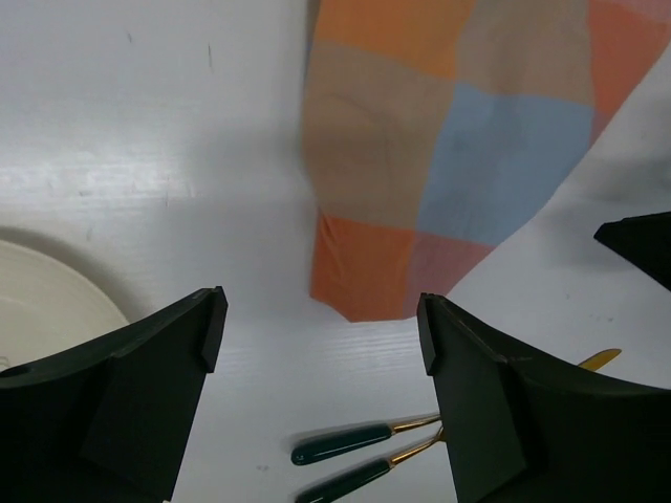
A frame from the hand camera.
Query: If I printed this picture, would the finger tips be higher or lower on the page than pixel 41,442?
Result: Higher
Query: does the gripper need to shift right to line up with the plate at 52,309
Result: No
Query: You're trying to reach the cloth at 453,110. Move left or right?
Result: right
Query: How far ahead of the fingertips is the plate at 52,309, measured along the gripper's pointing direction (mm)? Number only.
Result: 50
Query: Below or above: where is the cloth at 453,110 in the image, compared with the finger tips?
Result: Above
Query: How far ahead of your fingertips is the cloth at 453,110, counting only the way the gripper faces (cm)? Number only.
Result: 18.3
